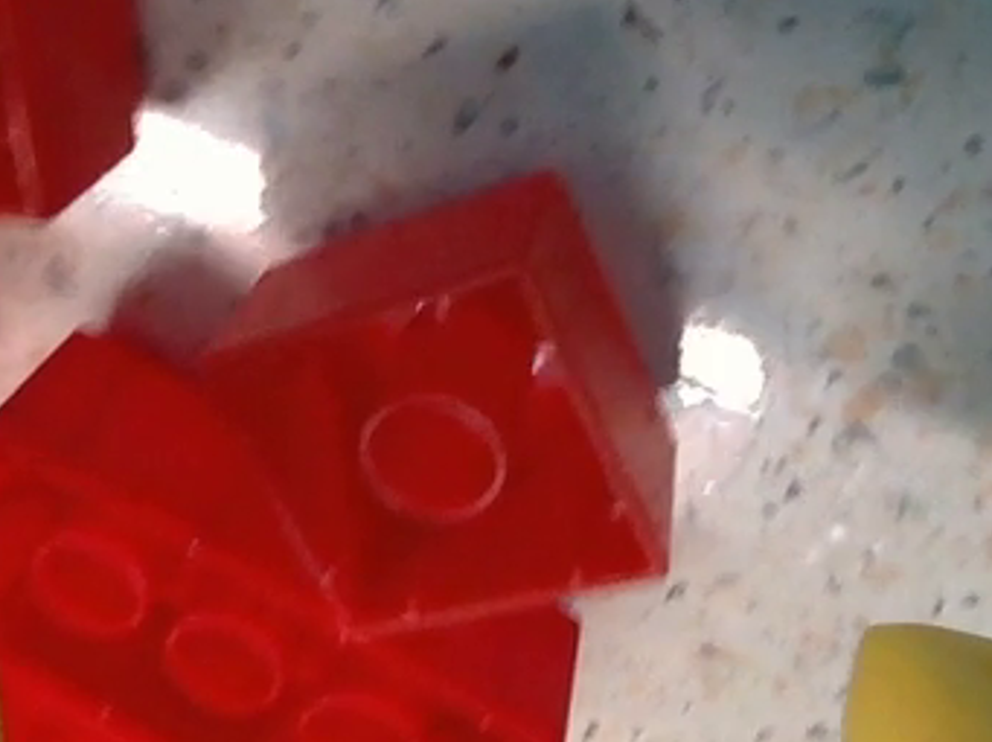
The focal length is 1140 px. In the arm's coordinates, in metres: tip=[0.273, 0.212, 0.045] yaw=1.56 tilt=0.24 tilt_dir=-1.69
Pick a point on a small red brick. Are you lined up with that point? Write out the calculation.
Small red brick: pixel (440, 423)
Where the gripper would land: (447, 592)
Gap right in the picture ≈ -0.001 m
Gap up in the picture ≈ 0.017 m
Picture right, in the arm's axes = (cos(yaw), sin(yaw)) = (cos(1.56), sin(1.56)) = (0.011, 1.000)
Picture up, in the arm's axes = (-sin(yaw), cos(yaw)) = (-1.000, 0.011)
Move = gap right × picture right + gap up × picture up = -0.001 × (0.011, 1.000) + 0.017 × (-1.000, 0.011) = (-0.017, -0.001) m
New position = tip + move = (0.273, 0.212) + (-0.017, -0.001) = (0.256, 0.211) m
Distance to move = √((-0.017)² + (-0.001)²) = 0.017 m
Lined up (within 0.02 m)? 0.017 < 0.02, so yes
